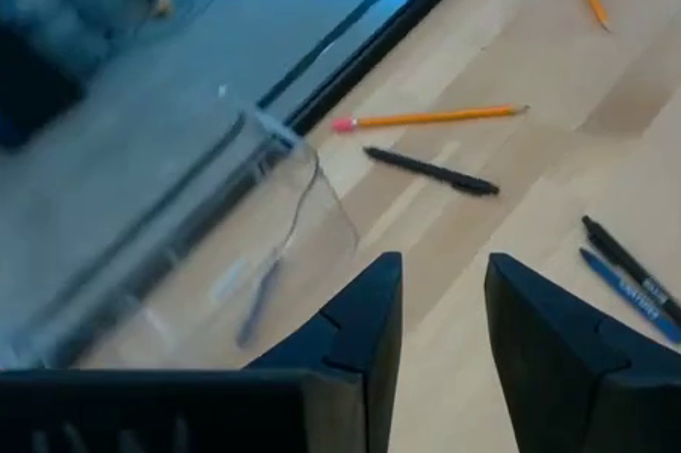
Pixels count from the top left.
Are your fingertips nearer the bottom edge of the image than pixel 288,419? No.
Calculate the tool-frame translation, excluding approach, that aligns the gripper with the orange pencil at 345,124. The gripper should go 0.068 m to the left and 0.047 m down.
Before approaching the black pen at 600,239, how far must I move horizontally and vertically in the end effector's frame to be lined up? The in-plane displacement from the gripper axis to the black pen at 600,239 amounts to 0.136 m to the right and 0.095 m down.
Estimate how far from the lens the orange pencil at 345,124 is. Looks like 0.511 m.
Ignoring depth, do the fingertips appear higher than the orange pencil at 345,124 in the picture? No.
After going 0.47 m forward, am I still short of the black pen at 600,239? No
